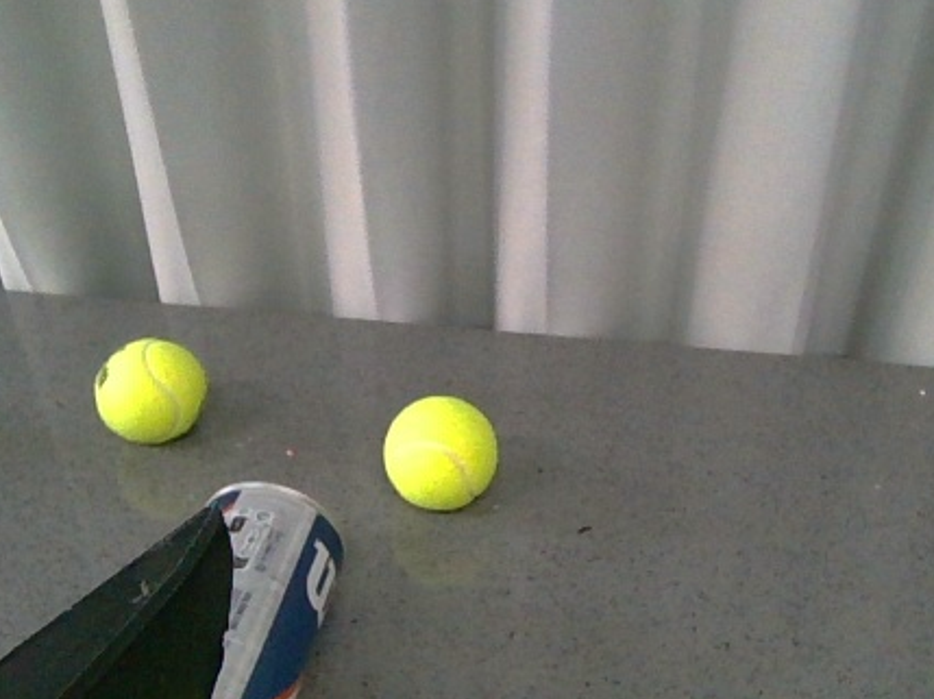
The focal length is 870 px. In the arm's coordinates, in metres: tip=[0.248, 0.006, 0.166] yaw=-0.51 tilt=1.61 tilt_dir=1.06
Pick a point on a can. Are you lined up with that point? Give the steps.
Can: at (264, 647)
Going straight down, the gripper lands: below the image
Offset right in the image ~ -0.114 m
Offset up in the image ~ 0.186 m
Image right, in the arm's axes = (cos(yaw), sin(yaw)) = (cos(-0.51), sin(-0.51)) = (0.873, -0.488)
Image up, in the arm's axes = (-sin(yaw), cos(yaw)) = (0.488, 0.873)
Move = offset right * image right + offset up * image up = -0.114 * (0.873, -0.488) + 0.186 * (0.488, 0.873) = (-0.009, 0.218) m
New position = tip + move = (0.248, 0.006) + (-0.009, 0.218) = (0.239, 0.224) m
Distance to move = sqrt((-0.009)**2 + 0.218**2) = 0.218 m
Lined up (within 0.02 m)? 0.218 >= 0.02, so no
